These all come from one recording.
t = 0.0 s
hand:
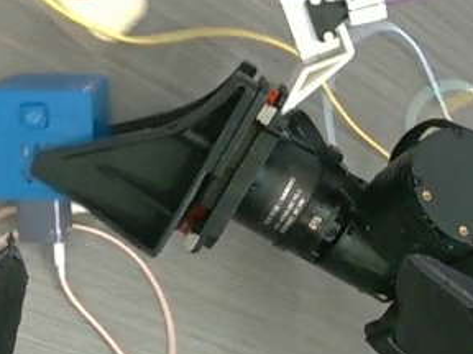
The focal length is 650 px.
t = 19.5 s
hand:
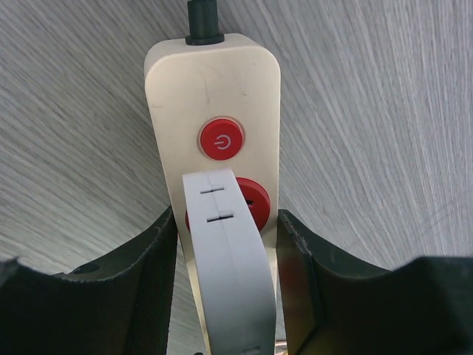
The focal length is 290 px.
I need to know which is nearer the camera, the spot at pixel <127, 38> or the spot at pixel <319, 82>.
the spot at pixel <127, 38>
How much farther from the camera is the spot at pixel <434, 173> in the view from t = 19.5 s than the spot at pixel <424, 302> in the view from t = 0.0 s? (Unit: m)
0.089 m
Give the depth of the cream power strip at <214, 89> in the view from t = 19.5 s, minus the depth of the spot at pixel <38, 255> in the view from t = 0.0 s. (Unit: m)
-0.305 m
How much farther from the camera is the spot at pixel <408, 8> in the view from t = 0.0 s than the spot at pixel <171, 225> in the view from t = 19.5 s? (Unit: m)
0.460 m
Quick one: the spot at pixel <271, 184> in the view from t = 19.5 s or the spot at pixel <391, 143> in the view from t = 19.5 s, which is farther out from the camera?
the spot at pixel <391, 143> in the view from t = 19.5 s
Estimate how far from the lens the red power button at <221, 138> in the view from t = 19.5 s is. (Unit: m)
0.104 m
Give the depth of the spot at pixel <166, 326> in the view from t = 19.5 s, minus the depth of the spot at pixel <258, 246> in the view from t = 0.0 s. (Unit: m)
-0.375 m
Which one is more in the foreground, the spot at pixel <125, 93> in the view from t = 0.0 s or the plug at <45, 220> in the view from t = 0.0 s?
the plug at <45, 220> in the view from t = 0.0 s
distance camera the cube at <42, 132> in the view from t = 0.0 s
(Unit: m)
0.330 m
